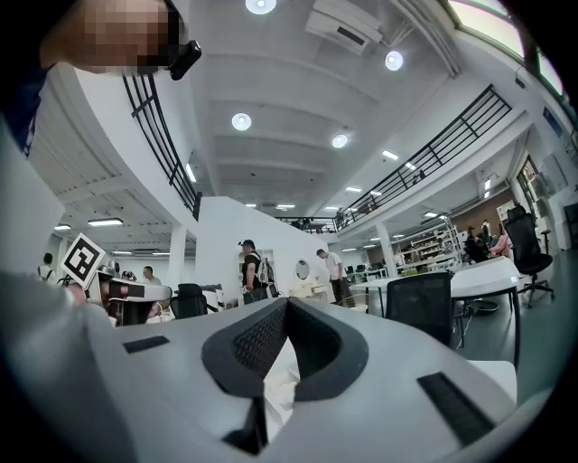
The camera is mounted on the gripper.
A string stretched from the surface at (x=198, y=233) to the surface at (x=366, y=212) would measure 6.24 metres.
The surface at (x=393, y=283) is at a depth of 0.87 metres.
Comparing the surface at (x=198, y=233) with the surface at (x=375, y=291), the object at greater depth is the surface at (x=198, y=233).
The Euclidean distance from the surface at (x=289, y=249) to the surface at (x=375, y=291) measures 2.51 metres.
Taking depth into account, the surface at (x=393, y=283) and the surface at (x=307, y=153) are 6.49 metres apart.
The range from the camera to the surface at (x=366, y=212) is 5.28 metres.
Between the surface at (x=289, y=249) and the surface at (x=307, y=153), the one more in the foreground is the surface at (x=289, y=249).
